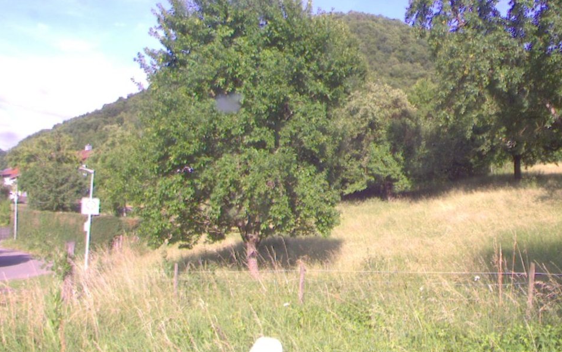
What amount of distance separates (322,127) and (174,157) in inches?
182

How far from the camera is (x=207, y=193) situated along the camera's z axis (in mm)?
14594

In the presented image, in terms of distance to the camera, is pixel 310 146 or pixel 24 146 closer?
pixel 310 146

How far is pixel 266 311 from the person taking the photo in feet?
25.8

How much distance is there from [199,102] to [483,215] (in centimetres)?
1346

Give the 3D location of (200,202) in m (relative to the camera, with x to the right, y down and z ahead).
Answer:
(-1.95, 0.64, 14.90)

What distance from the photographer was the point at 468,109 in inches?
1005

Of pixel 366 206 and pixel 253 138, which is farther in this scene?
pixel 366 206

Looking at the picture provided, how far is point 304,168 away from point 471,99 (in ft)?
38.6

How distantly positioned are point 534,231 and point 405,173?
17.9 meters

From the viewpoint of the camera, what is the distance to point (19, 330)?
710 cm

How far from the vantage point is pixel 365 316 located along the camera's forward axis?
7382mm

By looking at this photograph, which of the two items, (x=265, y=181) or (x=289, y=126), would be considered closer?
(x=265, y=181)

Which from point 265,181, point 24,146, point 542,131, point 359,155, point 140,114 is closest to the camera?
point 265,181

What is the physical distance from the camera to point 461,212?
78.7 feet

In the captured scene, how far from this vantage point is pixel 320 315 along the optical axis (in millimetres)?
7756

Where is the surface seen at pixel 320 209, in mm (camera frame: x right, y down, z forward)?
(956, 747, 13695)

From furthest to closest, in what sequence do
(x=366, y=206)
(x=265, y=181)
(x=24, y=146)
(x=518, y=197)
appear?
(x=24, y=146) > (x=366, y=206) > (x=518, y=197) > (x=265, y=181)

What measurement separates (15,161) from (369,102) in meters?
46.9

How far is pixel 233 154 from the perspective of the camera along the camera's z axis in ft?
48.3

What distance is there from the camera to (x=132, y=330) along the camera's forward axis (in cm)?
790

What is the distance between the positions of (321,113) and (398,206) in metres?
19.3

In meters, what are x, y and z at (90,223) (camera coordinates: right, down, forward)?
(-10.37, 2.59, 34.15)
